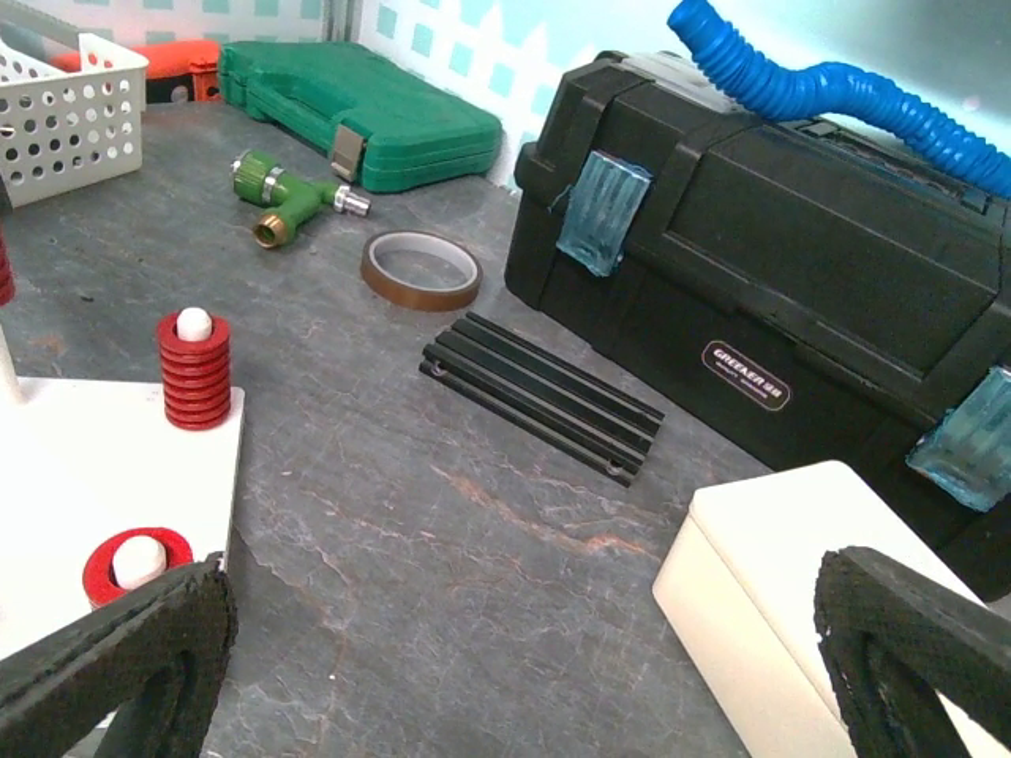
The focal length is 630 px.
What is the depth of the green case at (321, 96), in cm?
61.2
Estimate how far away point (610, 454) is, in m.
0.37
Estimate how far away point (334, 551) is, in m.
0.29
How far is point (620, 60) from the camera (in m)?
0.41
